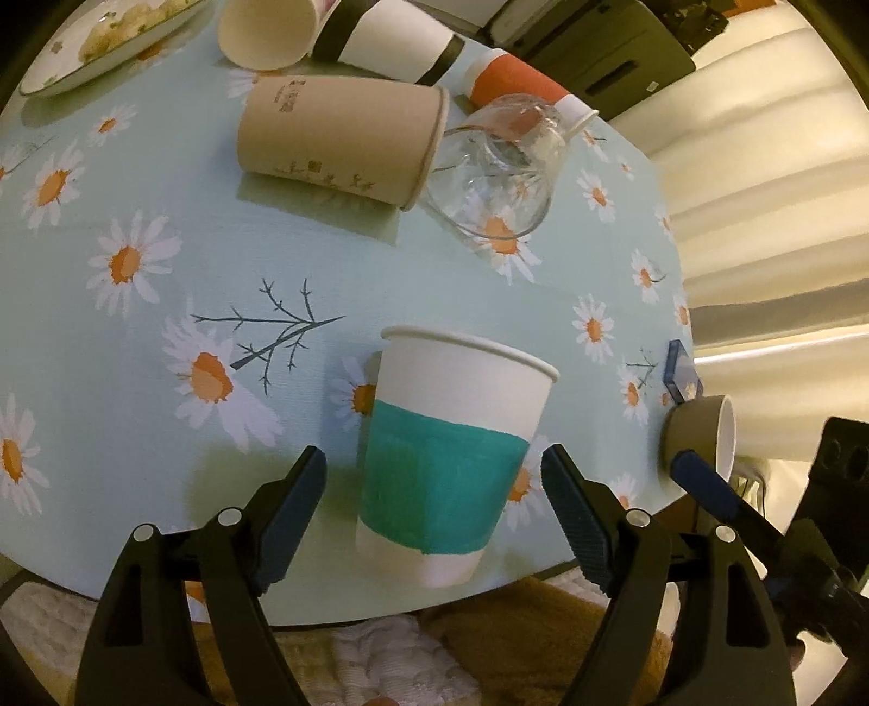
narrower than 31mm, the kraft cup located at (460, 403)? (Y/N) N
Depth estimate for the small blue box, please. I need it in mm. 297mm
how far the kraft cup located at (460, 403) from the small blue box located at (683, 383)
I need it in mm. 330mm
